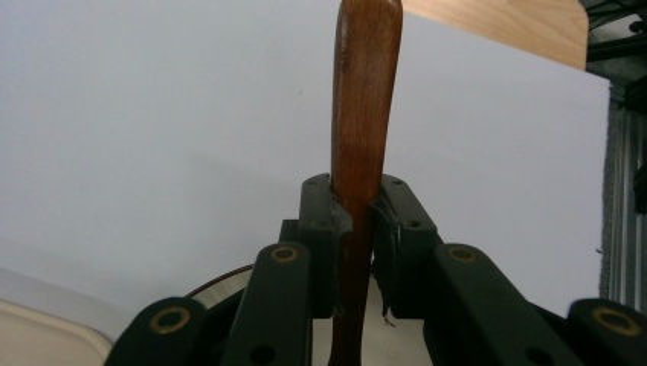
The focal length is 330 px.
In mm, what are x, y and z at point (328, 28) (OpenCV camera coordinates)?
(4, -103, 221)

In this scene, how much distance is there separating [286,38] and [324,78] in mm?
37

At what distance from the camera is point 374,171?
8.7 cm

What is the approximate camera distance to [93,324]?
153 millimetres

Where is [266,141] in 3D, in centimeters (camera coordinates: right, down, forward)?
(-3.3, -2.4, 19.2)

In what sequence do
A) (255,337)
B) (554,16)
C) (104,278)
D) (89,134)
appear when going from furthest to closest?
(554,16) > (89,134) > (104,278) > (255,337)

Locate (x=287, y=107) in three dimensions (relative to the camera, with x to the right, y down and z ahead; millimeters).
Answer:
(-21, -45, 200)

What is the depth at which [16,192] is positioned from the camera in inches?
6.59

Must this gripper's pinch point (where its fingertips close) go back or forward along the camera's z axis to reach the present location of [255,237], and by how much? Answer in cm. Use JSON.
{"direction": "forward", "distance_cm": 6.3}

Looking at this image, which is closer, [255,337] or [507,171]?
[255,337]

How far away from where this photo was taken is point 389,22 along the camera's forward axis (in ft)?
0.234

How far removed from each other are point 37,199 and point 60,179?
14mm

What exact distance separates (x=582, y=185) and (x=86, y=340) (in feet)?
0.925

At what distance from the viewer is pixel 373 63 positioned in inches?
2.94

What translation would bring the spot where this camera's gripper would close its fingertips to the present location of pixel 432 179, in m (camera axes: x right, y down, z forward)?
(0.056, -0.009, 0.083)

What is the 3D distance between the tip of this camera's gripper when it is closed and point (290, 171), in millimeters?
82

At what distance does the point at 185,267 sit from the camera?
167mm

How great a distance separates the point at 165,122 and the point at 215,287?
0.318 ft

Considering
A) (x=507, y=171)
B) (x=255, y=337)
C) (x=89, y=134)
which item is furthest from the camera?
(x=507, y=171)

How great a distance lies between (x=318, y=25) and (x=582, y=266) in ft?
0.720

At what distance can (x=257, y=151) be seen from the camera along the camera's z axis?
0.190 metres

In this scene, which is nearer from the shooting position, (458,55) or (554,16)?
(458,55)

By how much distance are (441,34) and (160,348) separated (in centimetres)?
24.0

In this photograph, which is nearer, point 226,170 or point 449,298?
point 449,298

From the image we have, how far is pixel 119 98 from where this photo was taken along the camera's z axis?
0.189m

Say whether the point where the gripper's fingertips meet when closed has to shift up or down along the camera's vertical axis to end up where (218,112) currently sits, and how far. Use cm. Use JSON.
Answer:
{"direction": "up", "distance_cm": 4.8}

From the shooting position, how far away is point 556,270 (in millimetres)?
188
